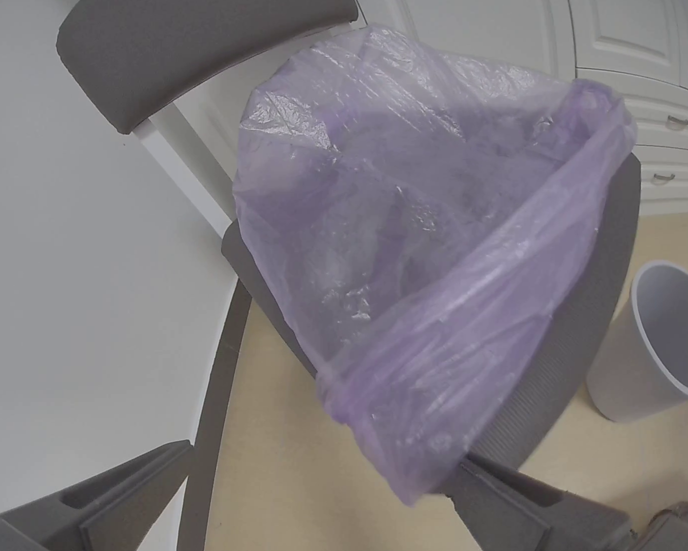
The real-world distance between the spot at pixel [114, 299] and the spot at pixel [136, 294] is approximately 6 centimetres.
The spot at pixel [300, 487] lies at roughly 44 centimetres from the camera.
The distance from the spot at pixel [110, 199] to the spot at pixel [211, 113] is 30 centimetres.
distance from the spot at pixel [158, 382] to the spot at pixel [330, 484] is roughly 45 centimetres
